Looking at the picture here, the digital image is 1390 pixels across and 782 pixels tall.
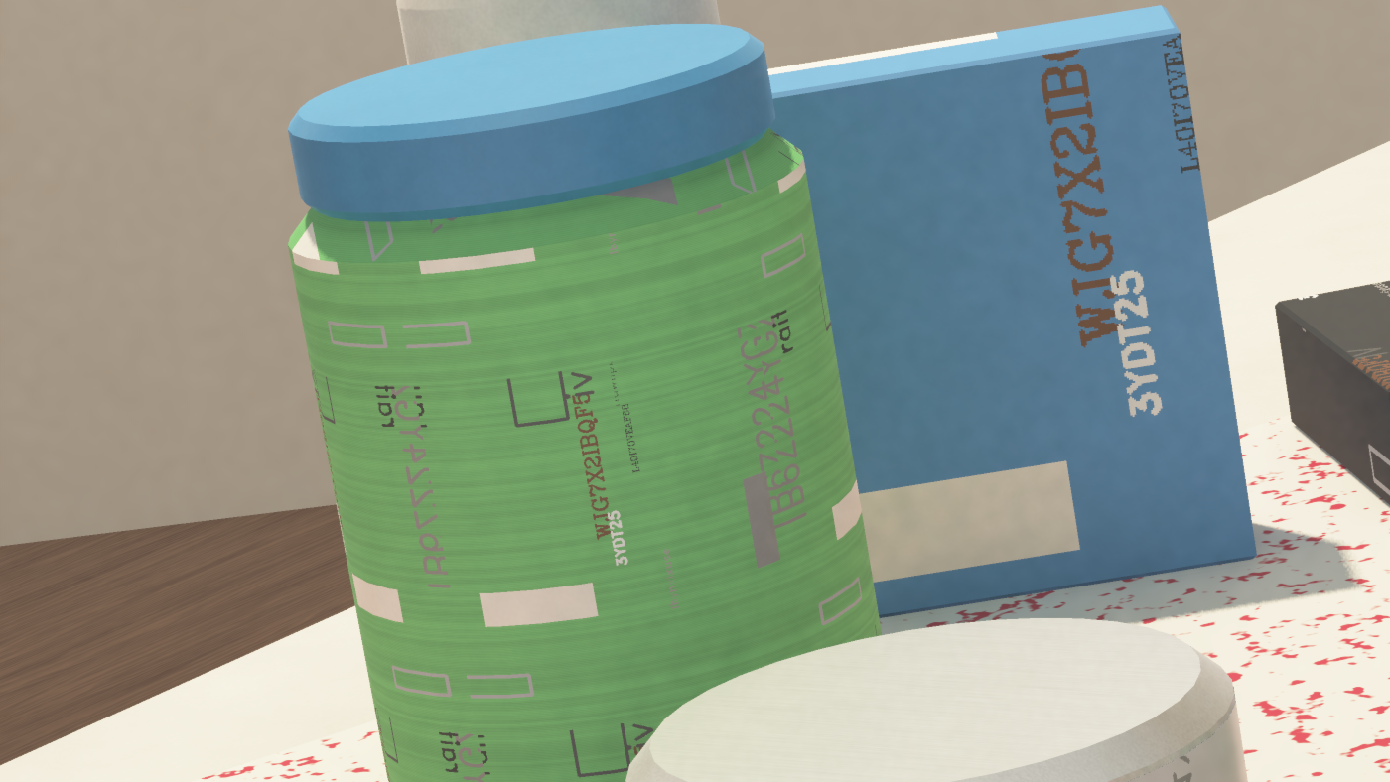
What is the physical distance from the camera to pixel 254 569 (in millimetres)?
4020

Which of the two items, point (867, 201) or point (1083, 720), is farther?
point (867, 201)

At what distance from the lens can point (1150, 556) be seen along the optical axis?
877 mm

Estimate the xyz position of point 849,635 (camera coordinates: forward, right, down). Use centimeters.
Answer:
(79.1, 2.4, 3.8)

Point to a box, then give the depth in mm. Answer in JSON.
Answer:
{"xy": [1023, 309], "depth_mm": 867}

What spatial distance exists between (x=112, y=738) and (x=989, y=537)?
6.29 inches

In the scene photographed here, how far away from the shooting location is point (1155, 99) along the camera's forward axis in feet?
2.819

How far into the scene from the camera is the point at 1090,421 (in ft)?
2.859

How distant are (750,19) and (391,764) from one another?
3.258m

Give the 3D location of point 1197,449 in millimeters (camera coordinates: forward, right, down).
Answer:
(872, 87, 10)

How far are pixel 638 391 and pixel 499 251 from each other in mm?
30

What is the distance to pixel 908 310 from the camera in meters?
0.867

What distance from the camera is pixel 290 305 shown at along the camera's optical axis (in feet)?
13.643

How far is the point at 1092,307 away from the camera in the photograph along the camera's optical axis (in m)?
0.867

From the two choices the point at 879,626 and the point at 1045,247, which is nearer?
the point at 879,626

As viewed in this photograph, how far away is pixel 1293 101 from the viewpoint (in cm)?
398.6

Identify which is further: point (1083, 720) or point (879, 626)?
point (879, 626)

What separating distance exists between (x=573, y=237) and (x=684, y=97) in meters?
0.028
